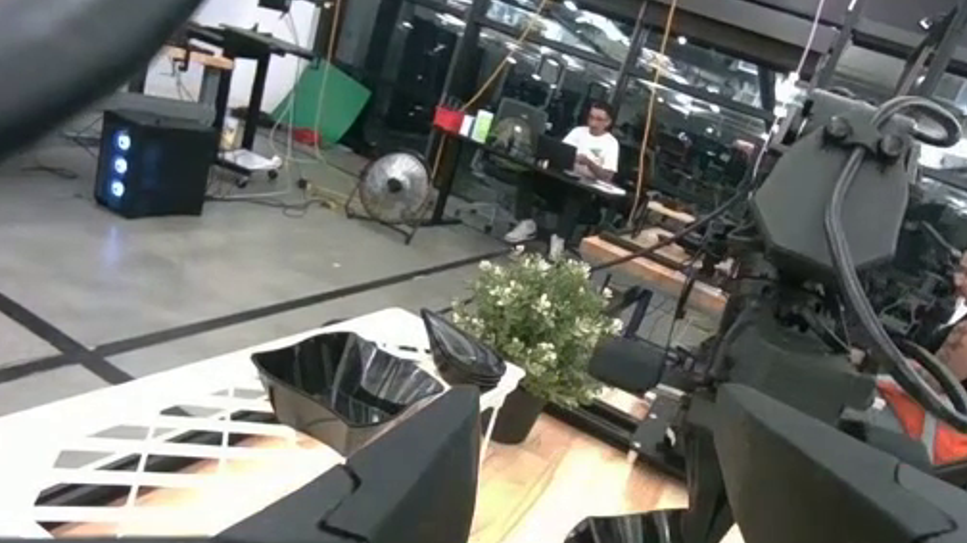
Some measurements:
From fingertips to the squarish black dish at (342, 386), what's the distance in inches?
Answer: 12.2
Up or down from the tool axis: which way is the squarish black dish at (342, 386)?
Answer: down
